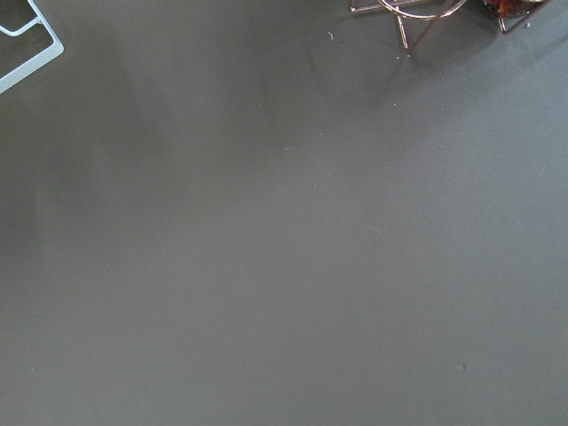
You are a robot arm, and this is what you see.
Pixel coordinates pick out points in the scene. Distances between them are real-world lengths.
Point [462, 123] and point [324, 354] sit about 9 inches from each other.
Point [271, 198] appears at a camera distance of 14 inches.
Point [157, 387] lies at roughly 13 inches from the camera.
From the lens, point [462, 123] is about 14 inches away.
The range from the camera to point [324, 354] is 13 inches.
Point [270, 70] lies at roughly 14 inches from the camera.
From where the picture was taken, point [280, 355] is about 13 inches away.
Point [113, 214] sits 13 inches from the camera.
